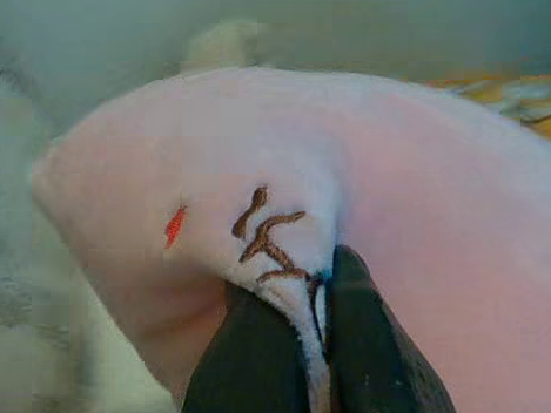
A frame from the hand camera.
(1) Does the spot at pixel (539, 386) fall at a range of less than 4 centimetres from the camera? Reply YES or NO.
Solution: NO.
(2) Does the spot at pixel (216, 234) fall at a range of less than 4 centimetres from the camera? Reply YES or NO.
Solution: NO.
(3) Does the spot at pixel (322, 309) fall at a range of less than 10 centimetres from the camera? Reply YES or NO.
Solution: YES.
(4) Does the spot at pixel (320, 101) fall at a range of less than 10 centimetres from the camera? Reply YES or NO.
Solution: NO.
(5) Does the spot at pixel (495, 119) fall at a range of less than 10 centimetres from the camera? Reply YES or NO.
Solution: NO.
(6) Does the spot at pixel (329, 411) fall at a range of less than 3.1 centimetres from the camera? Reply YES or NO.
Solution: NO.
